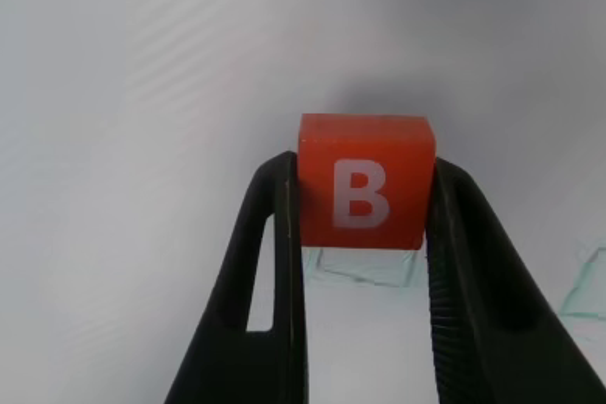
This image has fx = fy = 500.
How wide must the gripper open to fit around the block seen at (364,153) (inches)? Reply in plain English.

Close to 1.2in.

please estimate depth for the block seen at (364,153)
Measure in inches. Reply in plain English.

Approximately 4.3in.

